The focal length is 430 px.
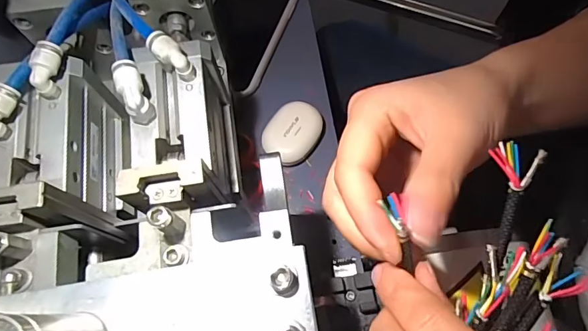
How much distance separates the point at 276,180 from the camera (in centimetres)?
21.6

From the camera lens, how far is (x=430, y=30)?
88.3 centimetres

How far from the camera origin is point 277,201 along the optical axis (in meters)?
0.209

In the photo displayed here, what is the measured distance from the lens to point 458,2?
1255mm

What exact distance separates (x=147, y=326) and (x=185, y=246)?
0.193 feet

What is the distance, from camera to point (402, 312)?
149 mm

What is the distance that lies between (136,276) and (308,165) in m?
0.246

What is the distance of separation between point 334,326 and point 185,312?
0.095 m

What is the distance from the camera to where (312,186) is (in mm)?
381

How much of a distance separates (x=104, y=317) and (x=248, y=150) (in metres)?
0.250

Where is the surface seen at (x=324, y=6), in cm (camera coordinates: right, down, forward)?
(6.7, -34.8, 92.5)

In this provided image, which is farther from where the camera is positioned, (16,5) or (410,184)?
(16,5)

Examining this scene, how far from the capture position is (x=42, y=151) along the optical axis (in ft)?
0.720

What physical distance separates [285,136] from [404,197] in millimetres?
218

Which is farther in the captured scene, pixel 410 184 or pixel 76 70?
pixel 76 70

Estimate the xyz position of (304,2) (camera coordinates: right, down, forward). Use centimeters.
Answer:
(1.2, -17.1, 44.6)

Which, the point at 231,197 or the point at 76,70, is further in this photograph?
the point at 231,197

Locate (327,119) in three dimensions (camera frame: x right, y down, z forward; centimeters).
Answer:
(3.2, -4.3, 39.9)

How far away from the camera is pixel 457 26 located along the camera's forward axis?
0.864 metres

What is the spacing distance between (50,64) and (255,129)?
0.199 m

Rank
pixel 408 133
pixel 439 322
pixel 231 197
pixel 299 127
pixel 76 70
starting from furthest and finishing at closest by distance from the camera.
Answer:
pixel 299 127
pixel 231 197
pixel 76 70
pixel 408 133
pixel 439 322

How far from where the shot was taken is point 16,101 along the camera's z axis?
216 millimetres

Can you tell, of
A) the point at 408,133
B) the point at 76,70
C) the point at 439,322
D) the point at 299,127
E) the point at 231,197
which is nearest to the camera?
the point at 439,322
